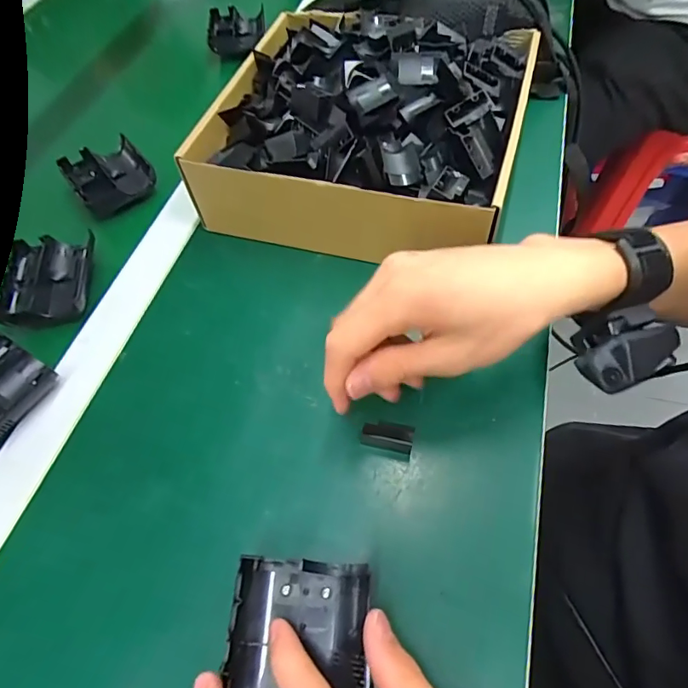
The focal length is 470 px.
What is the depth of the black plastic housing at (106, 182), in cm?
43.8
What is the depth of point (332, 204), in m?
0.355
